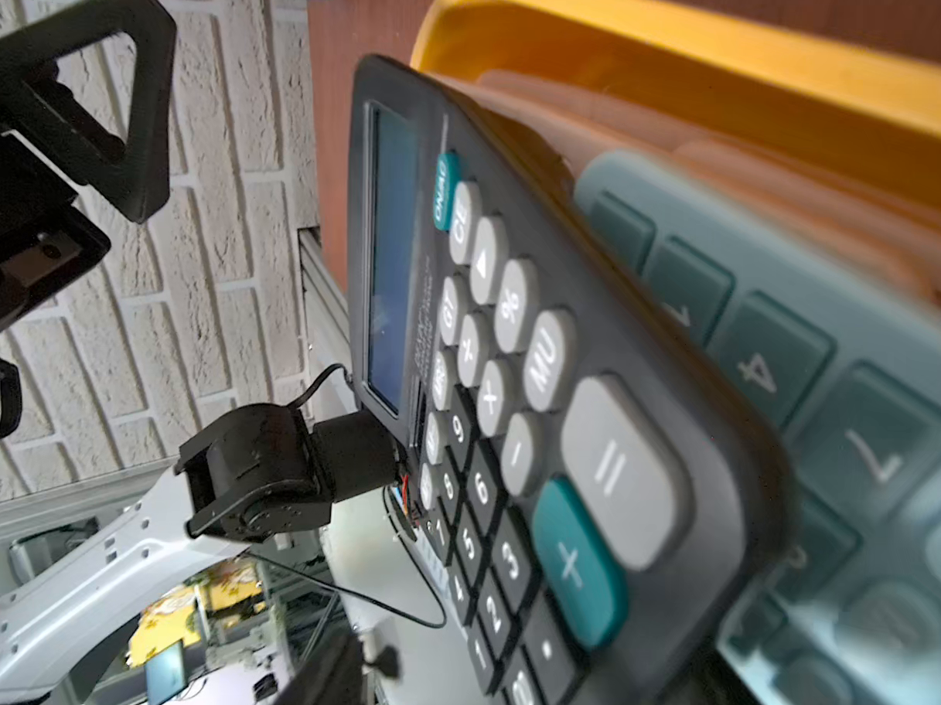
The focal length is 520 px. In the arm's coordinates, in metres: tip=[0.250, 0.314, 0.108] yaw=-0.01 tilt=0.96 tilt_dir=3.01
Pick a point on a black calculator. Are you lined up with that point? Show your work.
Black calculator: pixel (569, 394)
Where the gripper would land if it went straight down: (634, 584)
Offset right in the image ~ 0.003 m
Offset up in the image ~ 0.048 m
Image right, in the arm's axes = (cos(yaw), sin(yaw)) = (cos(-0.01), sin(-0.01)) = (1.000, -0.010)
Image up, in the arm's axes = (-sin(yaw), cos(yaw)) = (0.010, 1.000)
Move = offset right * image right + offset up * image up = 0.003 * (1.000, -0.010) + 0.048 * (0.010, 1.000) = (0.003, 0.048) m
Target = tip + move = (0.250, 0.314) + (0.003, 0.048) = (0.253, 0.362) m
Length of the move = sqrt(0.003**2 + 0.048**2) = 0.048 m
Lined up (within 0.02 m)? 0.048 >= 0.02, so no
